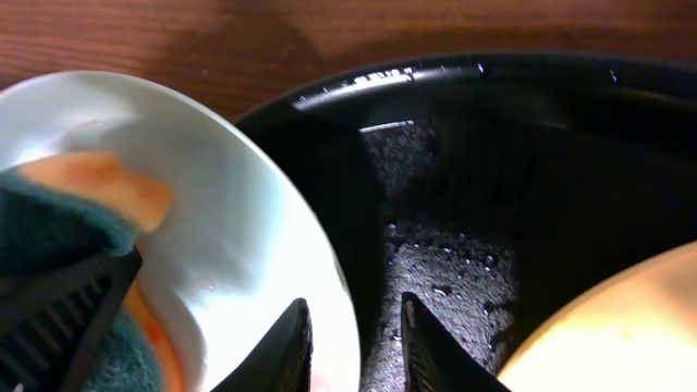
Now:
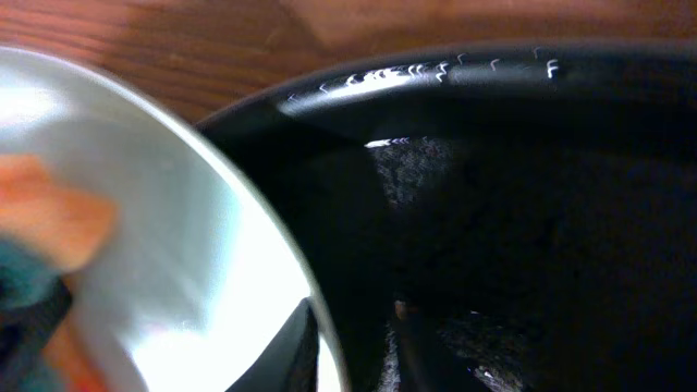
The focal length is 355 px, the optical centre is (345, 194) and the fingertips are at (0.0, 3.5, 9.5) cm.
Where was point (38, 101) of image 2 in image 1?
[112, 110]
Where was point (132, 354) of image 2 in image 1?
[188, 306]
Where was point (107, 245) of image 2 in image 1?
[167, 217]
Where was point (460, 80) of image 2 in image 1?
[422, 79]
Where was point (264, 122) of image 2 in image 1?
[282, 119]
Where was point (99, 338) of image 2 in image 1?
[160, 293]
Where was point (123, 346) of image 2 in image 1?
[180, 300]
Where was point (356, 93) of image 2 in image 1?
[350, 92]
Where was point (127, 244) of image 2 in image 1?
[180, 218]
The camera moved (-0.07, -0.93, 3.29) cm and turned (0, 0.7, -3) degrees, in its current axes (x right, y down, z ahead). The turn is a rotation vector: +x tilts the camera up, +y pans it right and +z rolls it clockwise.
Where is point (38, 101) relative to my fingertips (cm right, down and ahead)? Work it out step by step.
Match in image 1: (112, 110)
Lens distortion: small
With the camera's turn undone = (112, 110) rotated by (0, -0.7, 3) degrees = (111, 97)
Disparity in x = 111 - 38 = 73 px
Pixels from centre = 111 - 345 = -234 px
Depth = (focal length · move right - pixels from centre · move ahead) / disparity = (355 · (-0.07) - (-234) · 3.29) / 73 = (-24.85 - (-769.86)) / 73 = 745.01 / 73 = 10.2 cm
Right of the camera = (x - centre x) · depth / focal length = (38 - 345) · 10.2 / 355 = -8.8 cm
Down from the camera = (y - centre y) · depth / focal length = (101 - 194) · 10.2 / 355 = -2.7 cm
From the fingertips = (right, down, depth) - fingertips = (-8.8, -2.7, 10.2) - (0.0, 3.5, 9.5) = (-8.8, -6.2, 0.7) cm
Is that point where the fingertips would close? no
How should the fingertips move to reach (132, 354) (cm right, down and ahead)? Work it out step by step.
Match in image 1: (188, 306)
Lens distortion: small
With the camera's turn undone = (188, 306) rotated by (0, -0.7, 3) degrees = (177, 298)
Disparity in y = 298 - 354 = -56 px
Pixels from centre = 298 - 194 = 104 px
Depth = (focal length · move down - pixels from centre · move ahead) / disparity = (355 · (-0.93) - 104 · 3.29) / (-56) = (-330.15 - 342.16) / (-56) = -672.31 / (-56) = 12.0 cm
Right of the camera = (x - centre x) · depth / focal length = (132 - 345) · 12.0 / 355 = -7.2 cm
Down from the camera = (y - centre y) · depth / focal length = (354 - 194) · 12.0 / 355 = 5.4 cm
From the fingertips = (right, down, depth) - fingertips = (-7.2, 5.4, 12.0) - (0.0, 3.5, 9.5) = (-7.2, 1.9, 2.5) cm
Is that point where the fingertips would close? no
